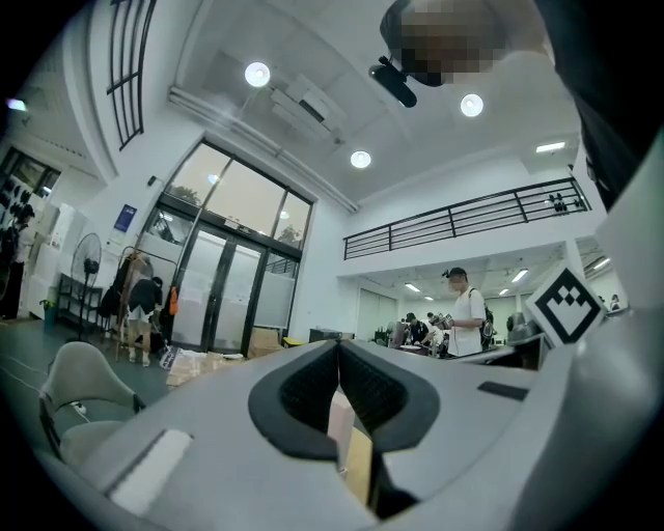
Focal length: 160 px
Where along the depth axis is the spot at (x=337, y=175), counting from the camera? [feet] Leave out the unit. 15.3
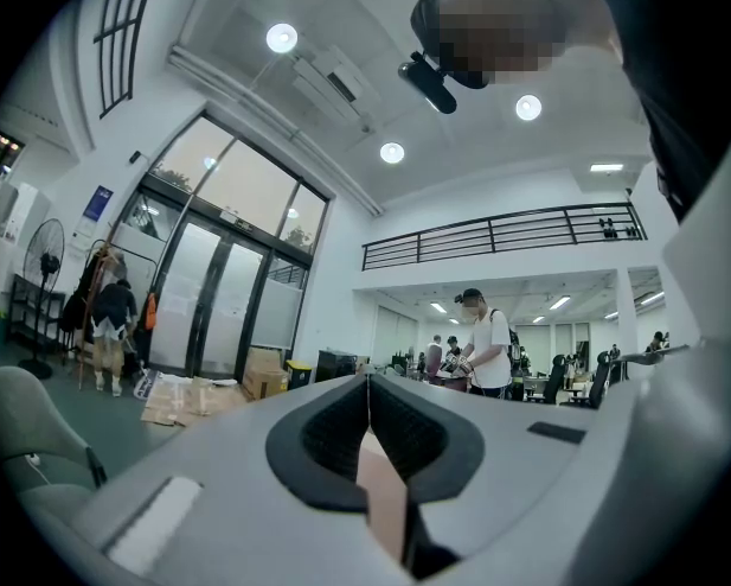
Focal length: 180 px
Where along the depth axis is the spot at (x=405, y=131), counting from the camera? [feet] Leave out the unit. 10.1
